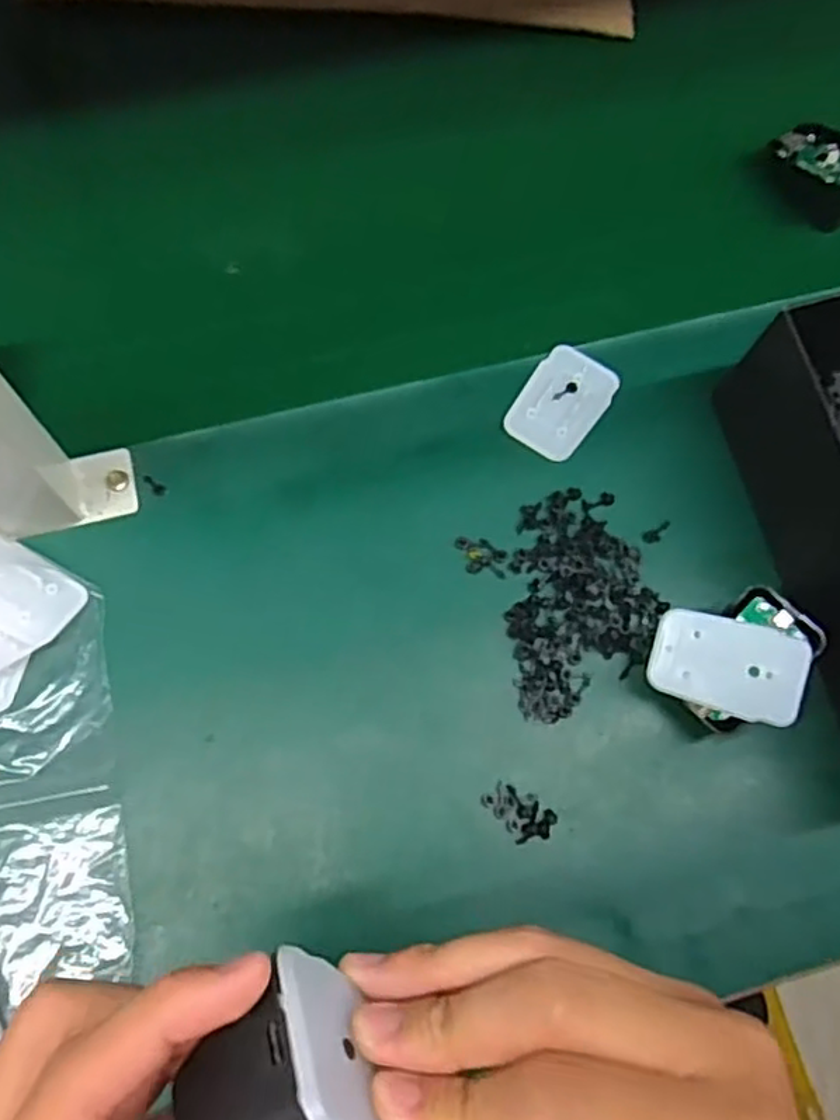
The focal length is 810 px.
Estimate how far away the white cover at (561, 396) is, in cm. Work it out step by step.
Endpoints: (591, 357), (532, 451)
True span ≈ 6.3 cm
Span in pixels = √((591 - 532)² + (451 - 357)²) = 111 px
Depth = focal length × true span / span in pixels = 810 × 6.3 / 111 = 46.0 cm
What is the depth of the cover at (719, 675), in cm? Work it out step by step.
Endpoints: (650, 650), (806, 685)
True span ≈ 7.7 cm
Span in pixels = √((806 - 650)² + (685 - 650)²) = 160 px
Depth = focal length × true span / span in pixels = 810 × 7.7 / 160 = 39.0 cm
